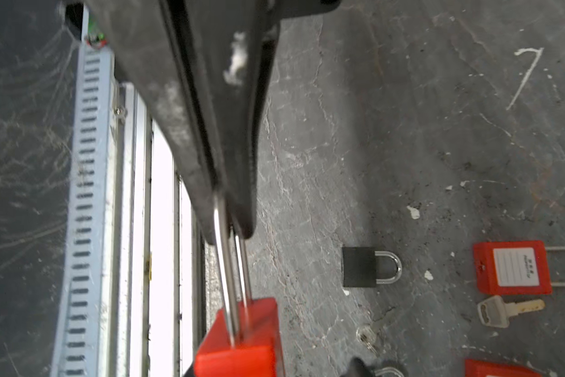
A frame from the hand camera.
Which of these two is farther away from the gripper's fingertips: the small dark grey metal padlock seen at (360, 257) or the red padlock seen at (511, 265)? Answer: The red padlock
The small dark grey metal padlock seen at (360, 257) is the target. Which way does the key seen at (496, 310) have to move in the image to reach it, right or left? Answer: Left
